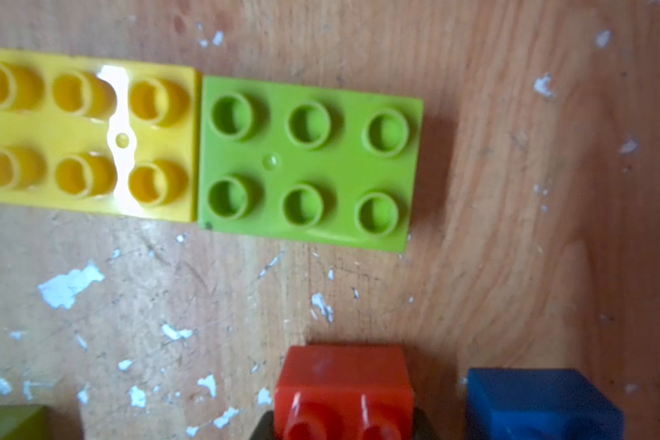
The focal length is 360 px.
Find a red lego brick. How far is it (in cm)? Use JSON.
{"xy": [345, 395], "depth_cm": 7.7}
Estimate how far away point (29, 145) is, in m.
0.08
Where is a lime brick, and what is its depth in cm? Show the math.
Pixel: (306, 155)
Opposite edges: (200, 151), (414, 176)
Size in pixels = sqrt((414 - 200)**2 + (176 - 151)**2) = 215 px
Actual size ~ 4.8 cm
Distance = focal length * actual size / size in pixels = 360 * 4.8 / 215 = 8.0 cm
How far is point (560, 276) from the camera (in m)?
0.10
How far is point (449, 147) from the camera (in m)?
0.10
